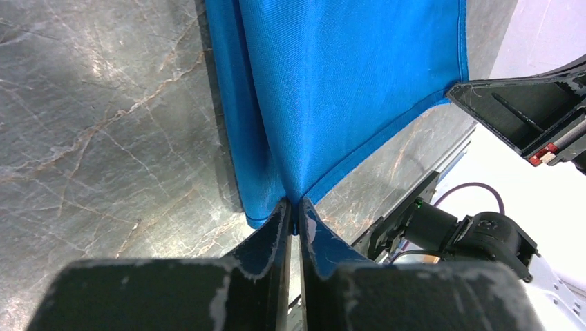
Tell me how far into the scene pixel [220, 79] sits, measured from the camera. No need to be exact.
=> It's roughly 12 centimeters from the lens.
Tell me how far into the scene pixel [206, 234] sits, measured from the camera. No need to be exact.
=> It's roughly 16 centimeters from the lens.
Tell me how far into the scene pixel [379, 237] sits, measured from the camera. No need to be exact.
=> It's roughly 38 centimeters from the lens.
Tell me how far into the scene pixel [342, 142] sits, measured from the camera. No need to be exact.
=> It's roughly 20 centimeters from the lens.
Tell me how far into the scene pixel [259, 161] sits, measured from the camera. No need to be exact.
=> It's roughly 15 centimeters from the lens.
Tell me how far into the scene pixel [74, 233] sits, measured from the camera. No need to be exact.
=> It's roughly 11 centimeters from the lens.
